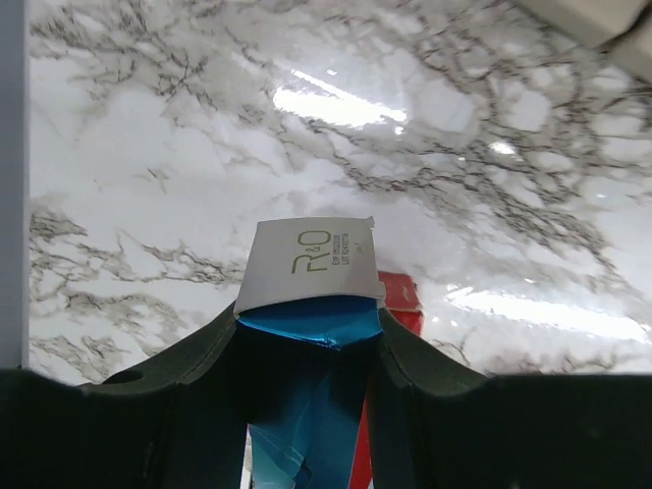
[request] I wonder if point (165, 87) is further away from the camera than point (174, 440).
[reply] yes
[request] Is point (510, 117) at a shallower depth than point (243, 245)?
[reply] yes
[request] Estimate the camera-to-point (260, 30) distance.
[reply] 22.1 centimeters
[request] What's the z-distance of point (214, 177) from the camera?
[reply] 24.6 centimeters
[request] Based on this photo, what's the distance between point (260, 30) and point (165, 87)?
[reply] 6.5 centimeters
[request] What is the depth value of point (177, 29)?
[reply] 22.5 centimeters
